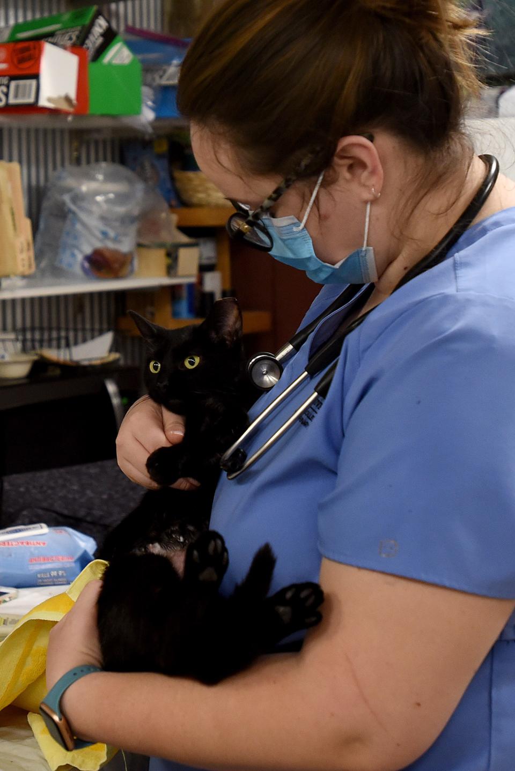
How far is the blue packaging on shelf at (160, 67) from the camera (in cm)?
298.0
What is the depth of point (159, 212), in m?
3.213
